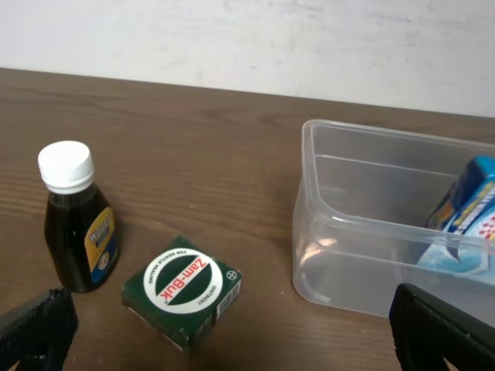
Would the NumPy slice img[:, :img.shape[1] // 2] include the part of the container at pixel (382,173)?
no
If this photo were flipped horizontally, which side would the bottle at pixel (79,222) be on, right or left?
right
If the green Zam-Buk box at pixel (179,293) were used as a stand-in for the size of the white cap at pixel (65,158), would that overestimate or underestimate the size of the white cap at pixel (65,158)?
overestimate
After applying np.flipud to the image, which would appear higher, the bottle at pixel (79,222) or the white cap at pixel (65,158)?
the bottle
If every pixel's y were replaced by height minus y, which side would the container at pixel (382,173) land on, left or right?
right
